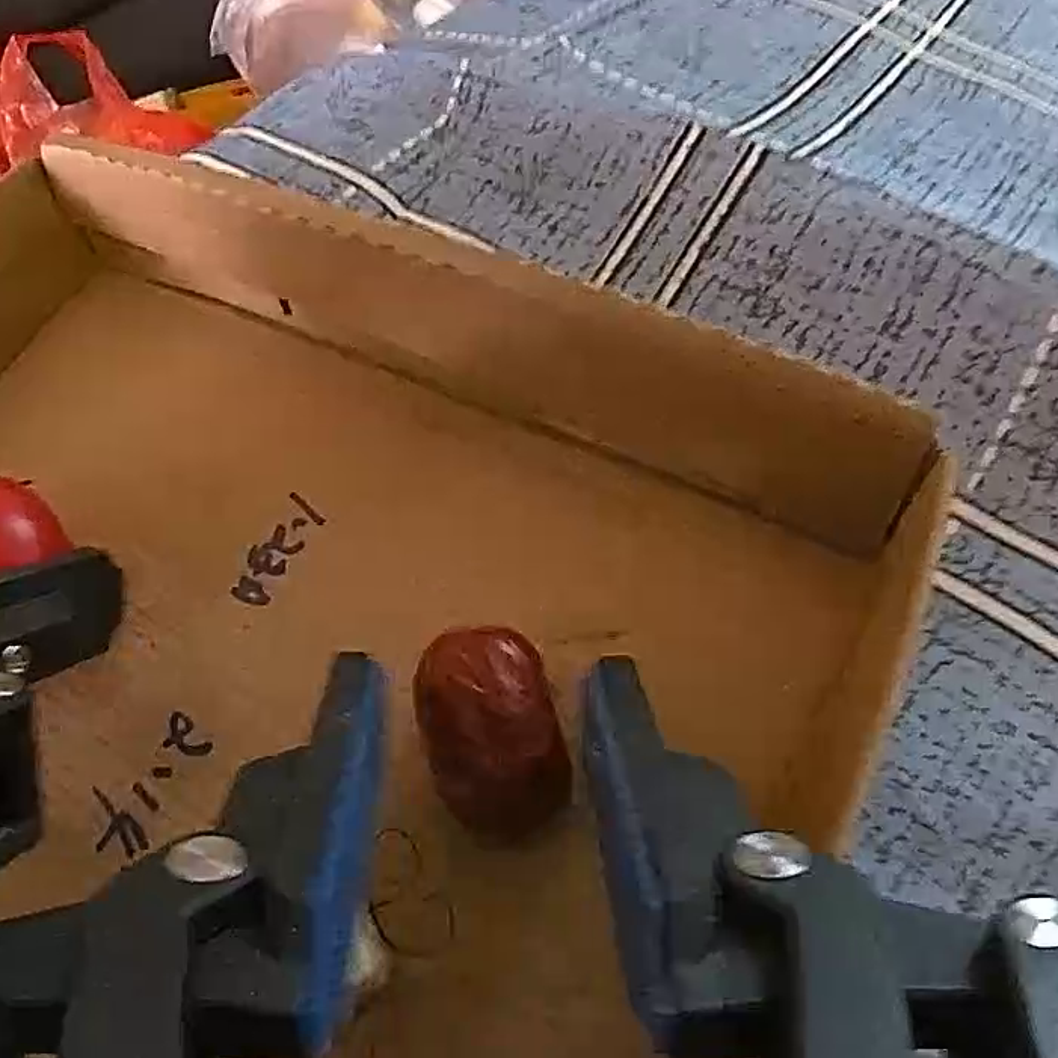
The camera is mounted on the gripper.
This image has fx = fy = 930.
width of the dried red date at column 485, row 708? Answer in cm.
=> 1.9 centimetres
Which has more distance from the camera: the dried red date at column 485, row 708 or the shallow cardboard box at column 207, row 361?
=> The shallow cardboard box
